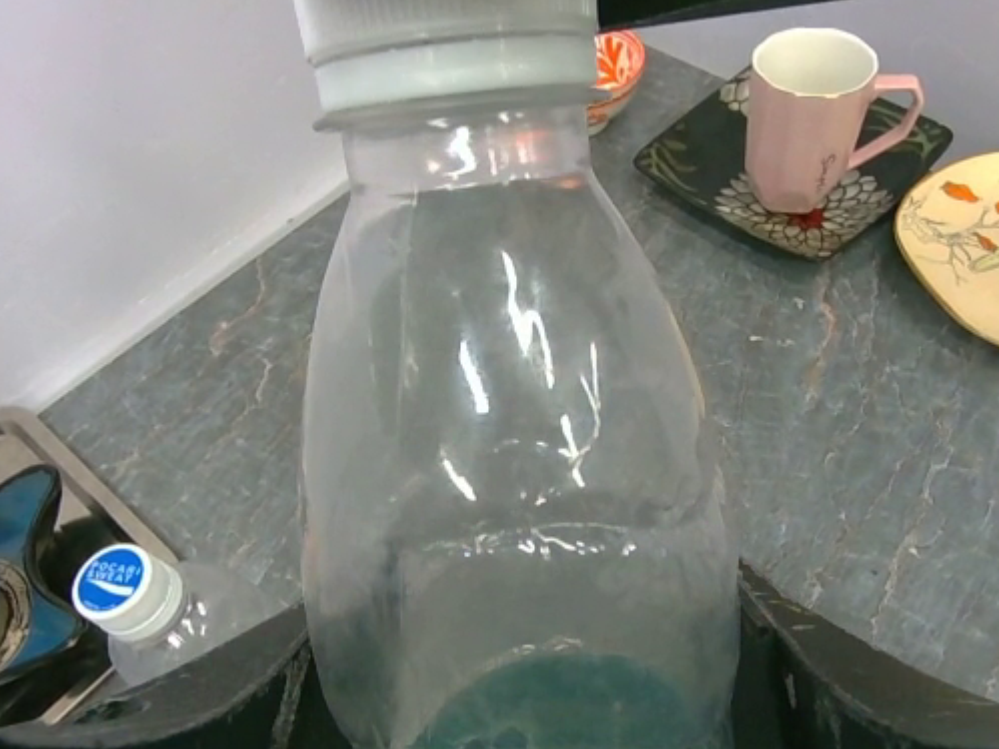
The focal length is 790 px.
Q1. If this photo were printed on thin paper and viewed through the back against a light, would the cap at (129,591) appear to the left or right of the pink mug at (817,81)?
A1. right

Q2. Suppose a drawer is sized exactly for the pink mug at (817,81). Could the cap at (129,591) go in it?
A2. yes

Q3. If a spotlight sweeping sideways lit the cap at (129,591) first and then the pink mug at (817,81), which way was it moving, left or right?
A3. right

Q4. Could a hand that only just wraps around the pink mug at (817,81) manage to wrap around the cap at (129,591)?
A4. yes

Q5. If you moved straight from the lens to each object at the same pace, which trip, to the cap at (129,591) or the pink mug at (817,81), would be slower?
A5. the pink mug

